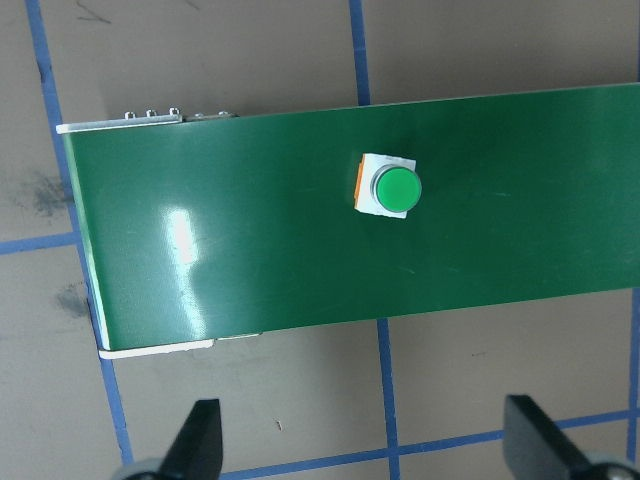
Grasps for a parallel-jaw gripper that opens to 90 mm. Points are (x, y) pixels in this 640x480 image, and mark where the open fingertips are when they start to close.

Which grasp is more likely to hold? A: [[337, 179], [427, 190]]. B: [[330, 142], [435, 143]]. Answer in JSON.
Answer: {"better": "A", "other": "slips"}

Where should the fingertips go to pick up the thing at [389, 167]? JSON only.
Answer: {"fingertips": [[341, 183], [423, 189]]}

